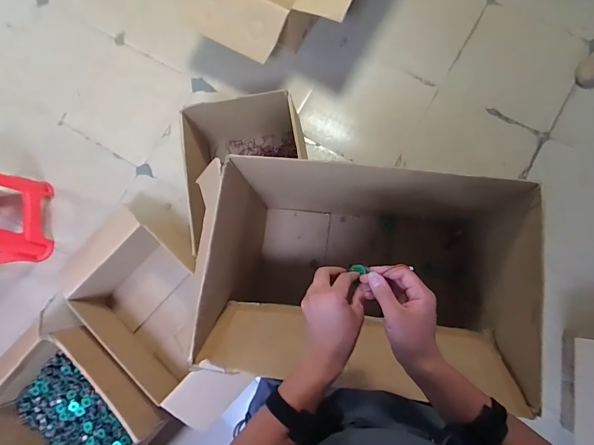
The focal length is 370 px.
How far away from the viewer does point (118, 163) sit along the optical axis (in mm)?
1778

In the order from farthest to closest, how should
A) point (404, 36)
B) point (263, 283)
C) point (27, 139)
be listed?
point (27, 139), point (404, 36), point (263, 283)

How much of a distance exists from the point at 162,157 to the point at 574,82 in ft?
5.865

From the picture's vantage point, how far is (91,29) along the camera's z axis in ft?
6.278

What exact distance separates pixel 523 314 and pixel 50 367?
1639 millimetres

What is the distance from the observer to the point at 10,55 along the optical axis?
1869 mm

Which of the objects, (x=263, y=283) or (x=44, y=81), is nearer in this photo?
(x=263, y=283)

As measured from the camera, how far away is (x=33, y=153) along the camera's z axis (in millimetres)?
1854

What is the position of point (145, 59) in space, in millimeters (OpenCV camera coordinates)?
(-724, -782, 1773)

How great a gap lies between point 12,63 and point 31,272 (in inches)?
41.40

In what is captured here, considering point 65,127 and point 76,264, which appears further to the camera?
point 65,127

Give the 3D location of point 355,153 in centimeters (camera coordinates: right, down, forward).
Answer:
(26.8, -31.6, 169.5)

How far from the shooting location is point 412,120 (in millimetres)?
1703

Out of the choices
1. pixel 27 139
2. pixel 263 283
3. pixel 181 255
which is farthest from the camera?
pixel 27 139

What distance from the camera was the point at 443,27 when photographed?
170.0 centimetres

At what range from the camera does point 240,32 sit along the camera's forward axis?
5.300 feet

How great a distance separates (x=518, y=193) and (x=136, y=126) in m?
1.635

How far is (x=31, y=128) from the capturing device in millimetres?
1867

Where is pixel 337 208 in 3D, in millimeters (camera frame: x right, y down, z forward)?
(129, -45, 1173)

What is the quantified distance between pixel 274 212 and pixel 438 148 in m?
0.911

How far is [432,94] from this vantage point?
5.501ft

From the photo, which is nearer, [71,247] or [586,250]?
[586,250]

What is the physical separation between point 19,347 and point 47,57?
138.8 cm
